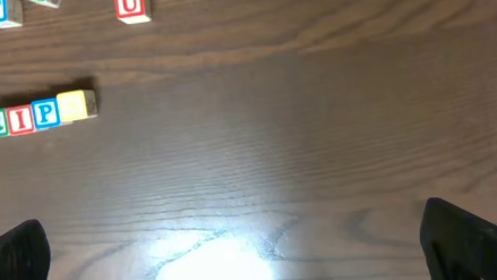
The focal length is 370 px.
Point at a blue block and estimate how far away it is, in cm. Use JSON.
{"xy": [45, 110], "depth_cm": 39.6}
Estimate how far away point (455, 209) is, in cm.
8.2
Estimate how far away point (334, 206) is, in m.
0.406
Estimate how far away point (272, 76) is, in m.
0.407
